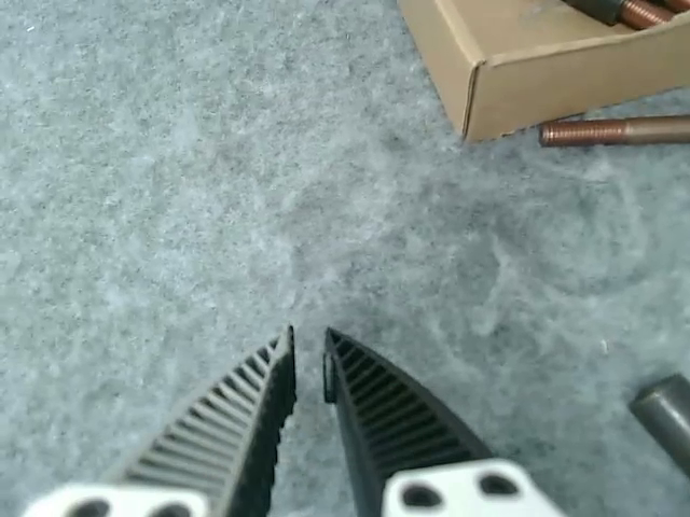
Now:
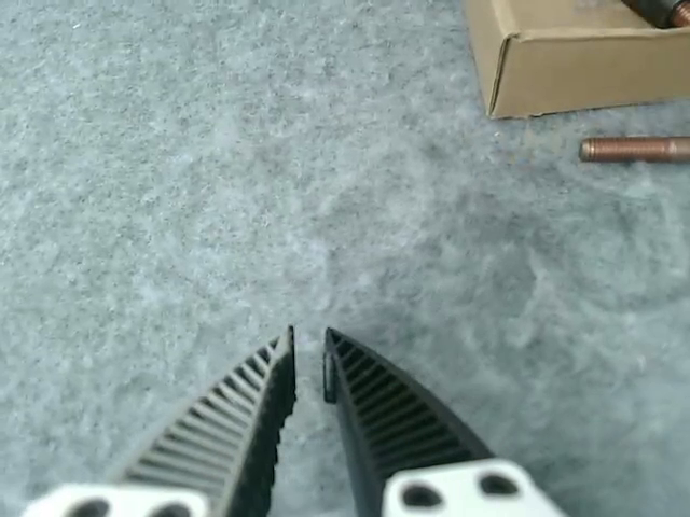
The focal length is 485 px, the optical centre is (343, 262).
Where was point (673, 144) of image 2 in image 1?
[629, 126]
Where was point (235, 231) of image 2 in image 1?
[200, 231]
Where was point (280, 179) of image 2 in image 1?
[243, 176]
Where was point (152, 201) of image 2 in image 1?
[114, 205]
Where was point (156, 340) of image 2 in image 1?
[124, 345]
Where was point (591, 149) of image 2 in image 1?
[550, 134]
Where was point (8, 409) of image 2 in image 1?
out of view
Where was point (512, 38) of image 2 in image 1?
moved
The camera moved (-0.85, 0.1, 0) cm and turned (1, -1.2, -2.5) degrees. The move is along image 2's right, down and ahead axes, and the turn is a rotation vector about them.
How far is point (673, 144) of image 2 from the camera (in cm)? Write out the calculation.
Same point in image 1: (629, 126)
Lens distortion: small
With the camera's turn undone = (629, 126) rotated by (-1, 1.2, 2.5) degrees = (647, 146)
Shift in x = 647 - 673 = -26 px
Pixels from centre = 647 - 343 = 304 px
Depth = (focal length * move right - pixels from centre * move ahead) / shift = (485 * (-0.85) - 304 * 0) / (-26) = (-412.25 - 0) / (-26) = -412.25 / (-26) = 15.9 cm
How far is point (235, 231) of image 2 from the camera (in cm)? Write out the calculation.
Same point in image 1: (200, 231)
Lens distortion: small
With the camera's turn undone = (200, 231) rotated by (-1, 1.2, 2.5) degrees = (212, 234)
Shift in x = 212 - 235 = -23 px
Pixels from centre = 212 - 343 = -131 px
Depth = (focal length * move right - pixels from centre * move ahead) / shift = (485 * (-0.85) - (-131) * 0) / (-23) = (-412.25 - 0) / (-23) = -412.25 / (-23) = 17.9 cm
